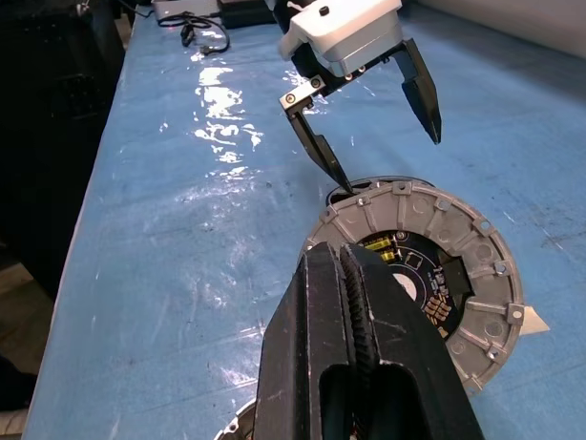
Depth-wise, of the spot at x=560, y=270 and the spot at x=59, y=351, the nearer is the spot at x=59, y=351.
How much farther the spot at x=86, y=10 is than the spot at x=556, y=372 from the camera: 44.5 centimeters.
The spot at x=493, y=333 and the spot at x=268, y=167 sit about 27.0 centimeters from each other.
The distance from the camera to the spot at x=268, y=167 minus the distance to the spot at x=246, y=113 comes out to -10.0 centimeters.
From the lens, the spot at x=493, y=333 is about 14.4 centimeters away.
